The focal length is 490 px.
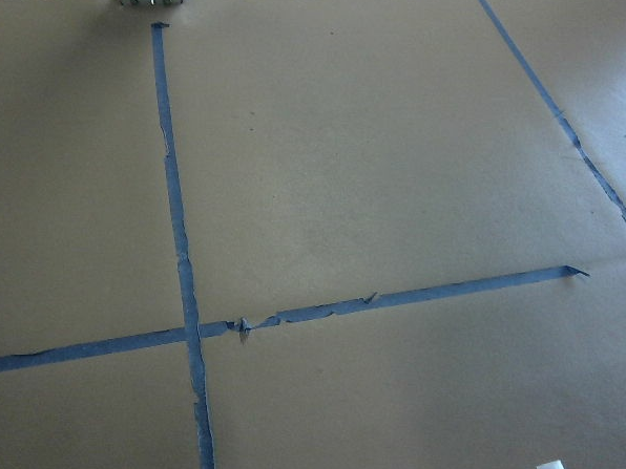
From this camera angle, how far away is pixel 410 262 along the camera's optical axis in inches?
15.38

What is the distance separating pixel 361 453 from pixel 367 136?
27.9cm

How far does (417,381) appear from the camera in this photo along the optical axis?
0.337m

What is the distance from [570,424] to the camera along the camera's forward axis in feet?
1.101

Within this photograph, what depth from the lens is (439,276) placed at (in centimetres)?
38.7

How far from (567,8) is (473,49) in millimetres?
192

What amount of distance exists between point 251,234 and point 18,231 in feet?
0.560

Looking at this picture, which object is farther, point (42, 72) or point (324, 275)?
point (42, 72)

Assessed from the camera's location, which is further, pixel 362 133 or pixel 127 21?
pixel 127 21

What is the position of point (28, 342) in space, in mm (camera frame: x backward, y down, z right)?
(-313, 70, -184)

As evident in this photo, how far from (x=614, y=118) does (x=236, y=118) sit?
0.405 m

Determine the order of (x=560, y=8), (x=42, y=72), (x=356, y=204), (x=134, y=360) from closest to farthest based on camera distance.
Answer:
1. (x=134, y=360)
2. (x=356, y=204)
3. (x=42, y=72)
4. (x=560, y=8)

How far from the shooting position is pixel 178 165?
0.411 meters

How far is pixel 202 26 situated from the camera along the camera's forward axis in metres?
0.517

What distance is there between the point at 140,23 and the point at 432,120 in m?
0.316

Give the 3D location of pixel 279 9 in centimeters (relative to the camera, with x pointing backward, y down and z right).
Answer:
(-55.4, -25.4, -3.7)

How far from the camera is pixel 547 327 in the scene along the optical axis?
14.76 inches

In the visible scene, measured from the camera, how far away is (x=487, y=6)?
2.033ft

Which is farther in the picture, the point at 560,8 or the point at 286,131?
the point at 560,8

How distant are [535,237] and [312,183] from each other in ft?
0.647

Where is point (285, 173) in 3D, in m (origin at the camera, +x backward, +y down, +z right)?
(-0.423, -0.053, -0.024)

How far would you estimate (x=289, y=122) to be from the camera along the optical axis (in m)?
0.458

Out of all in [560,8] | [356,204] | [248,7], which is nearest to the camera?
[356,204]
